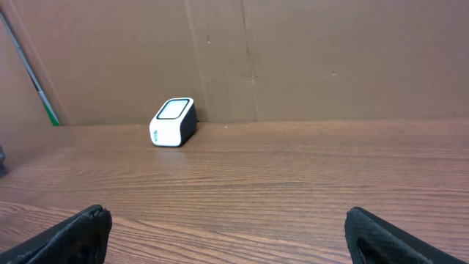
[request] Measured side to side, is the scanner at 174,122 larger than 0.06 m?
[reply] yes
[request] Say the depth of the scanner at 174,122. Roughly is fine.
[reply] 57 cm
